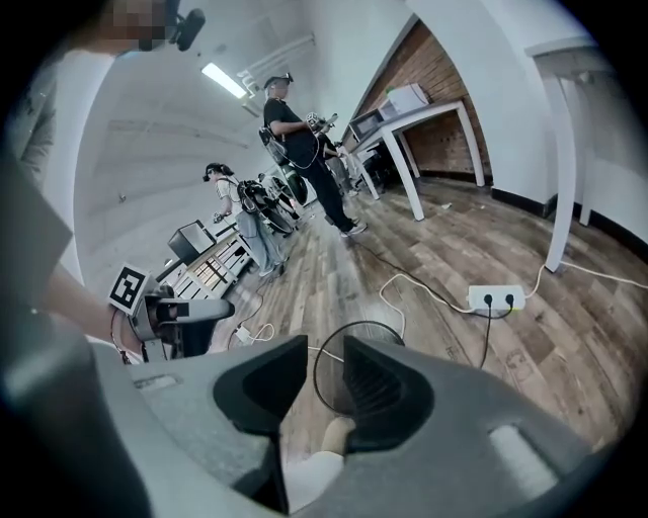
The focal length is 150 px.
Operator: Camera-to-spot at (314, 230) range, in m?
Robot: approx. 2.51 metres
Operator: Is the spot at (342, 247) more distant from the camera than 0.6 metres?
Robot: yes
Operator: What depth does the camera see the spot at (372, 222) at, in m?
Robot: approx. 1.53 metres
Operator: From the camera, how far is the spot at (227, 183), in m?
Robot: approx. 1.51 metres
